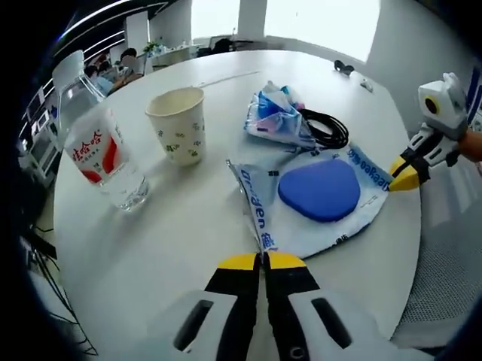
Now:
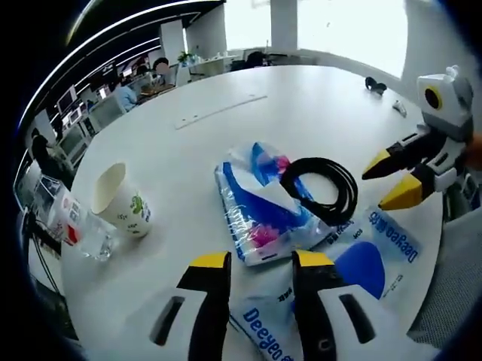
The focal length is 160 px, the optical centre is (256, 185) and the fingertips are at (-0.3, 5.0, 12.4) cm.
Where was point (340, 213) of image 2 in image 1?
[335, 142]
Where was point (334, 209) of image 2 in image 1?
[329, 138]
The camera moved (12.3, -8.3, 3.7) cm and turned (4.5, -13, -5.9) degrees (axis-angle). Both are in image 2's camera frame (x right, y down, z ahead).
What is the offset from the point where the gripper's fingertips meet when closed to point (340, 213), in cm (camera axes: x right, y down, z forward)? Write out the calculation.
Match in image 1: (335, 142)
Lens distortion: too large to triangulate
Depth by eye ≈ 17.1 cm
Right of the camera ≈ 10.1 cm
Down from the camera ≈ 3.4 cm
Offset = (right, down, depth) - fingertips = (10.1, 3.4, 17.1) - (-0.3, 5.0, 12.4) = (10.4, -1.6, 4.7) cm
Between the fingers? no
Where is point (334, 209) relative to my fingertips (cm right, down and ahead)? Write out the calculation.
Match in image 1: (329, 138)
Lens distortion: too large to triangulate
Depth by eye ≈ 17.5 cm
Right of the camera ≈ 9.5 cm
Down from the camera ≈ 2.9 cm
Offset = (right, down, depth) - fingertips = (9.5, 2.9, 17.5) - (-0.3, 5.0, 12.4) = (9.8, -2.1, 5.1) cm
Between the fingers? no
